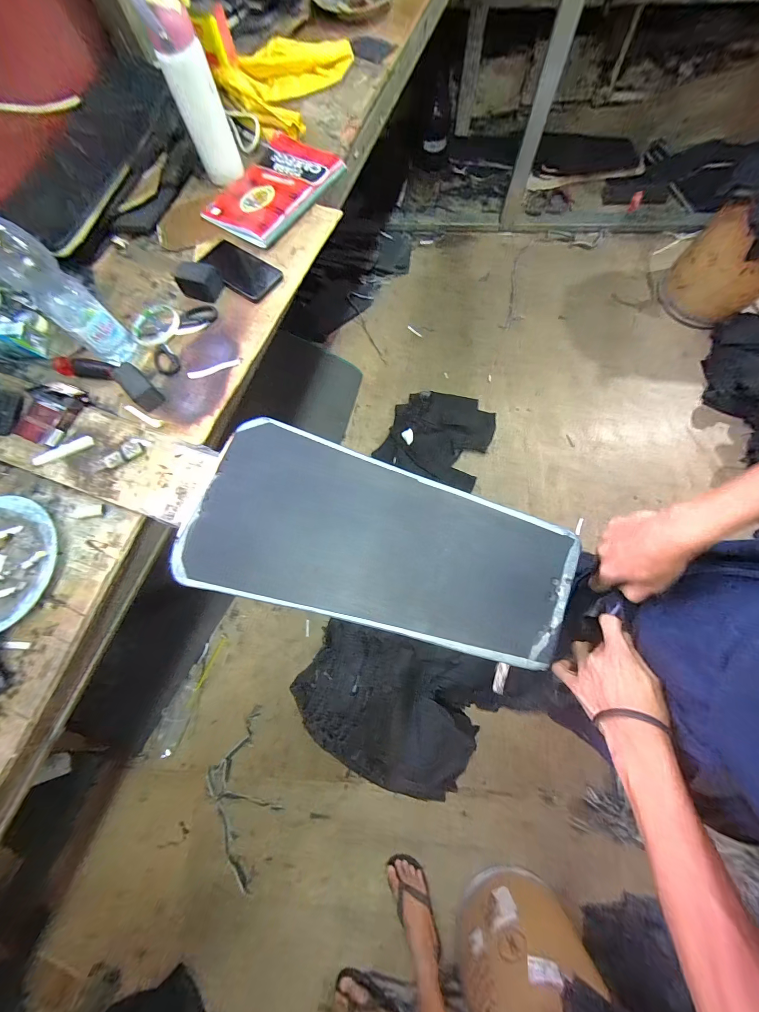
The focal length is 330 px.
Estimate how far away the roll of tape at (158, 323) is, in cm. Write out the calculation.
Edges: (131, 326), (179, 326)
Physical size ≈ 8.5 cm
Size in pixels = 179 − 131 = 48 px
Depth = focal length × physical size ÷ size in pixels = 330 × 8.5 ÷ 48 = 58.4 cm
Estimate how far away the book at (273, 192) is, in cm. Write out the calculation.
Edges: (320, 149), (234, 237)
Physical size ≈ 24.4 cm
Size in pixels = √((320 − 234)² + (237 − 149)²) = 123 px
Depth = focal length × physical size ÷ size in pixels = 330 × 24.4 ÷ 123 = 65.5 cm
